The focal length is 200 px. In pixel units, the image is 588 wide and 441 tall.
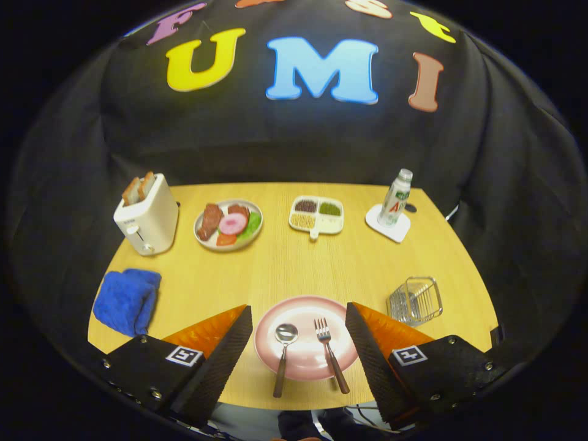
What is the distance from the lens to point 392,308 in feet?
1.09

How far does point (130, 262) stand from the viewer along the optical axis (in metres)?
0.41

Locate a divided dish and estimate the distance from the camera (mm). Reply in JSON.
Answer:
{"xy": [316, 215], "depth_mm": 587}

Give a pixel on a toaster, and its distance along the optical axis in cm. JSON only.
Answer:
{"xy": [146, 216], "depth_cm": 36.9}

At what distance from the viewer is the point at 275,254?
47.3cm

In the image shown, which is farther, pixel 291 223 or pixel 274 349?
pixel 291 223

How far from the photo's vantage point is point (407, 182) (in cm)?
47.1

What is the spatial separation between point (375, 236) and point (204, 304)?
483mm

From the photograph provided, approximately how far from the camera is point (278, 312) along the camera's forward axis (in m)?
0.34

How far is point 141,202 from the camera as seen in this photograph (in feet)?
1.22

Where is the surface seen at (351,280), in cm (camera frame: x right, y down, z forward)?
(12.8, 15.3, 41.9)

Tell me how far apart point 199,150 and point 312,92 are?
0.45m

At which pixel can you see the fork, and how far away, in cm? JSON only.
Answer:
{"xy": [330, 353], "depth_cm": 26.4}

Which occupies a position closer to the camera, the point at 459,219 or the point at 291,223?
the point at 291,223

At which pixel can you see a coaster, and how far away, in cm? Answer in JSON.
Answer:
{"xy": [397, 231], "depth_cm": 55.4}

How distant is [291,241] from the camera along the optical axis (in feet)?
1.69

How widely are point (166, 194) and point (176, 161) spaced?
268mm

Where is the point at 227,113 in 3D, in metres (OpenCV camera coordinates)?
(-0.222, -0.409, 0.550)

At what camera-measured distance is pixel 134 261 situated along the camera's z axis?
414 mm

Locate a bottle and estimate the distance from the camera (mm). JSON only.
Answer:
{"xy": [395, 199], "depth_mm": 510}

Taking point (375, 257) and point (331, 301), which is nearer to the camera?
point (331, 301)

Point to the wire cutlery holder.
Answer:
(414, 300)

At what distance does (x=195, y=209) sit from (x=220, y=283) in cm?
34.1
